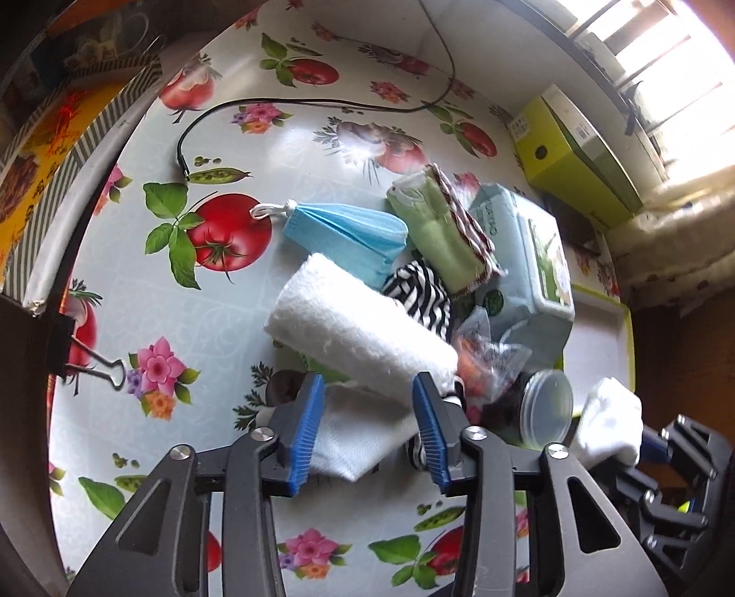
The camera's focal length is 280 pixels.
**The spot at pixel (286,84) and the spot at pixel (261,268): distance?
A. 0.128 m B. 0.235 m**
B

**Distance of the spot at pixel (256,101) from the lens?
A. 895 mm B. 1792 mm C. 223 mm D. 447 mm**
C

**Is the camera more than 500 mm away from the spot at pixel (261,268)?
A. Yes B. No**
B

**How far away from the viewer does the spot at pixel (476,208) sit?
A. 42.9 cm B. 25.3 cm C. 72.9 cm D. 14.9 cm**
B

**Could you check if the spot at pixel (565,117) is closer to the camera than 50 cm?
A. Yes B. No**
A

